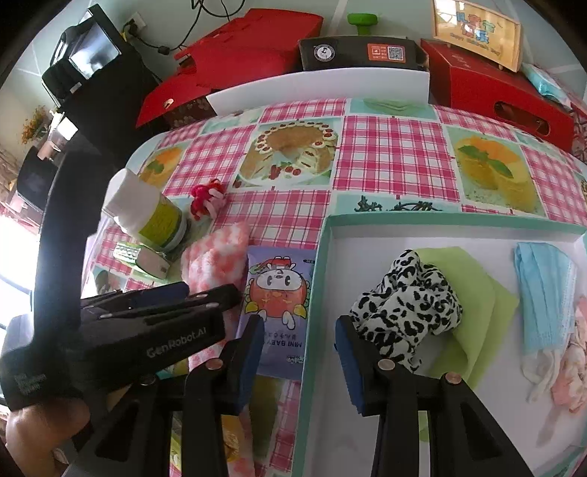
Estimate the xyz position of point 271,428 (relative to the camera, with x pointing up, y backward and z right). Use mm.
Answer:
(-138, -126, -17)

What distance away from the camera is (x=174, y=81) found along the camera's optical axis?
0.444 metres

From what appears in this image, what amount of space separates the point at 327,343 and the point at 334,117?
0.254m

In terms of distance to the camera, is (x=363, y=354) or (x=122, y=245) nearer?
(x=363, y=354)

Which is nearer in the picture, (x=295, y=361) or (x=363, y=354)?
(x=363, y=354)

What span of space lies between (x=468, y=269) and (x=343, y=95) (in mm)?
315

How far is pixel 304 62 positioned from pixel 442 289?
1.175 ft

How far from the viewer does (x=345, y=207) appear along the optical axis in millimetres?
197

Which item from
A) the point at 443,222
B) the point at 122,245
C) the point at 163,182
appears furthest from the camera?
the point at 163,182

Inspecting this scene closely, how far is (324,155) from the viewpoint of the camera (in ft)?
0.765

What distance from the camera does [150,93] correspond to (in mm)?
483

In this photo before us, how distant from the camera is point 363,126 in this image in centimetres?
23.8

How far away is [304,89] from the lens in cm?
32.4

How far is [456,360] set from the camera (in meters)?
0.095

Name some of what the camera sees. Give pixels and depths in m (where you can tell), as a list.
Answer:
- purple baby wipes pack (282,292): 0.156 m
- blue face mask (544,289)
- leopard-print cloth (406,307): 0.103 m
- teal tray (443,221): 0.142 m
- green cloth (477,292): 0.109 m

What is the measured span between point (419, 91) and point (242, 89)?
29.9 cm

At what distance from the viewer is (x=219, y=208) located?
23.8cm

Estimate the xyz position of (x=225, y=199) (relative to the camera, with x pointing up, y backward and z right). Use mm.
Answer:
(43, -242, -74)
